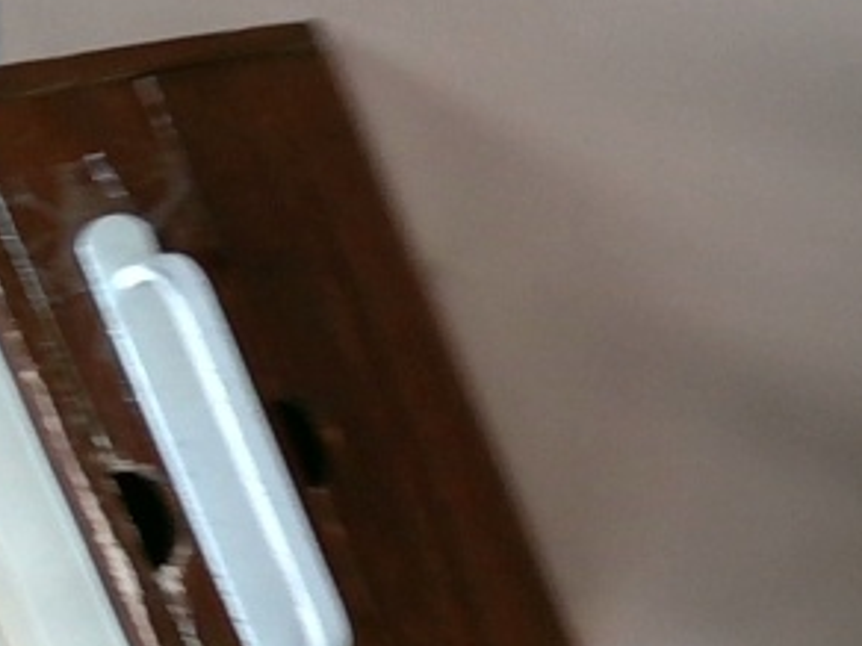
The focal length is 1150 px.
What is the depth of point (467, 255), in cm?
53.5
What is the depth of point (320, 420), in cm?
49.1
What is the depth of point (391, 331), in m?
0.53
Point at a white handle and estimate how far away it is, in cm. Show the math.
Pixel: (181, 358)
Edges: (176, 485), (274, 443)
Size in the image = √((274 - 176)² + (485 - 443)²) = 107 px
Actual size ≈ 4.1 cm
Distance = focal length · actual size / size in the image = 1150 · 4.1 / 107 = 44.1 cm
